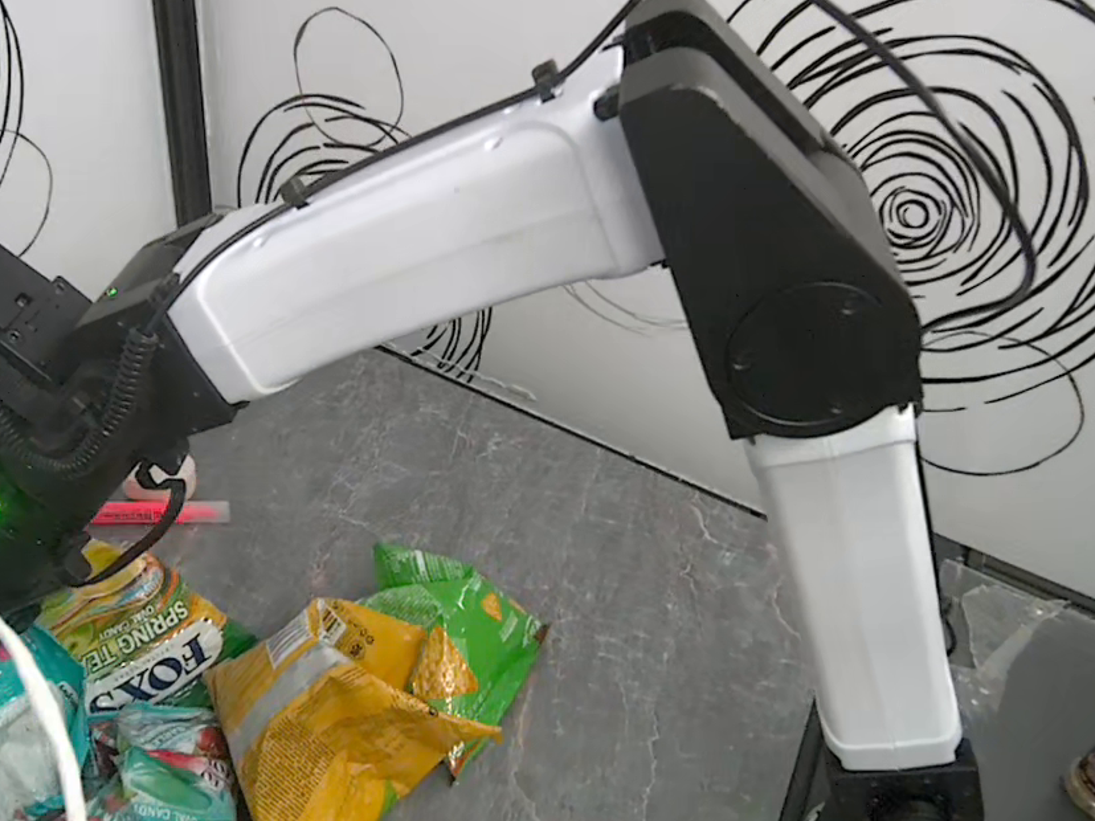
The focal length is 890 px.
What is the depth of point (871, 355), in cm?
27.2
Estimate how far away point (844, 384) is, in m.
0.278
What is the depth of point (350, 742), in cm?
48.9
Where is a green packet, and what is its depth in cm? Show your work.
Position in the image: (433, 592)
Edges: (375, 593), (526, 678)
Span in pixels = sqrt((526 - 375)**2 + (678 - 593)**2) = 173 px
Physical span ~ 11.4 cm
Distance = focal length * physical span / span in pixels = 890 * 11.4 / 173 = 58.6 cm
